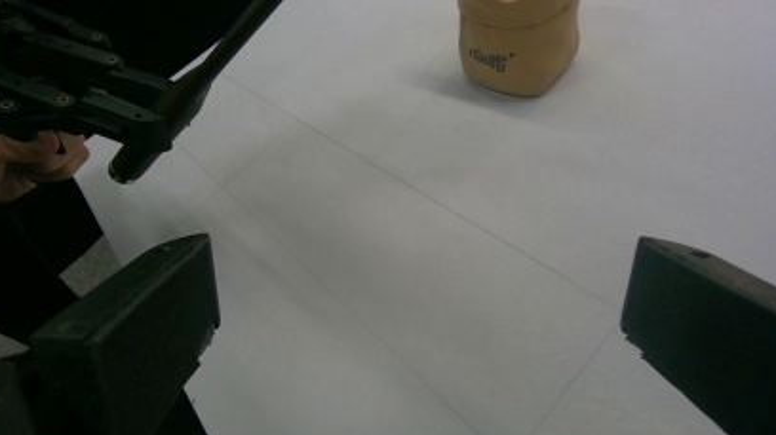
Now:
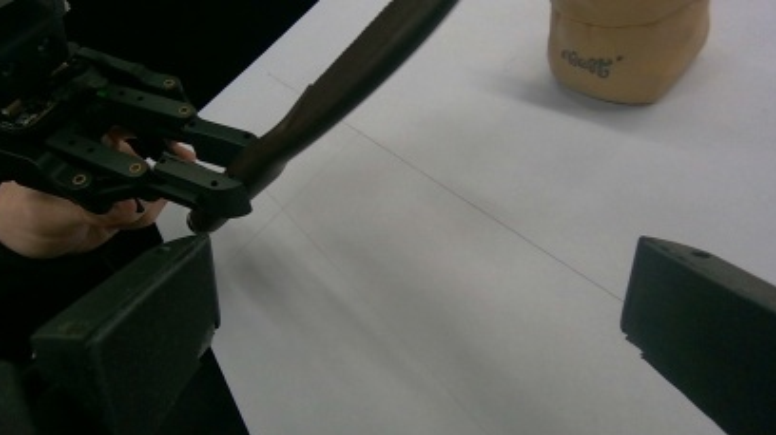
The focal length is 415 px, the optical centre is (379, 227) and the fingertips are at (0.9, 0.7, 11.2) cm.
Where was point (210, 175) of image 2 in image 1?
[134, 110]
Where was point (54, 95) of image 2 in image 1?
out of view
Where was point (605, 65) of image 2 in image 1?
[501, 61]
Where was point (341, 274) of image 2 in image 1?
[273, 237]
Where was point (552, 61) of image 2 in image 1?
[463, 60]
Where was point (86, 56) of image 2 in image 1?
[14, 5]
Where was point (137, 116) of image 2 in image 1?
[63, 63]
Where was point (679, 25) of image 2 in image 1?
[554, 29]
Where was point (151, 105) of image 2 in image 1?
[78, 52]
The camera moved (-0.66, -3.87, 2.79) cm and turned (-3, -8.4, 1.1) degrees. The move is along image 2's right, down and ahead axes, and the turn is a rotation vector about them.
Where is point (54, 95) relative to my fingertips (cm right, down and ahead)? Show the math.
Match in image 1: out of view, so can't triangulate
Depth by eye ≈ 18.8 cm
Right of the camera ≈ -14.9 cm
Down from the camera ≈ -6.0 cm
From the fingertips = (right, down, depth) - fingertips = (-14.9, -6.0, 18.8) - (0.9, 0.7, 11.2) = (-15.8, -6.7, 7.6) cm
Between the fingers? no
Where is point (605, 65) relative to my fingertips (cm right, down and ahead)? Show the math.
Match in image 1: (501, 61)
Lens distortion: small
Without the rotation = (501, 61) rotated by (3, 8.4, -1.1) degrees = (571, 22)
Shift in y = 22 - 65 = -43 px
Pixels from centre = 22 - 227 = -205 px
Depth = (focal length × move down - pixels from centre × move ahead) / shift = (415 × (-3.87) - (-205) × 2.79) / (-43) = (-1606.05 - (-571.95)) / (-43) = -1034.1 / (-43) = 24.0 cm
Right of the camera ≈ 13.2 cm
Down from the camera ≈ -9.5 cm
From the fingertips = (right, down, depth) - fingertips = (13.2, -9.5, 24.0) - (0.9, 0.7, 11.2) = (12.3, -10.2, 12.8) cm
Between the fingers? no
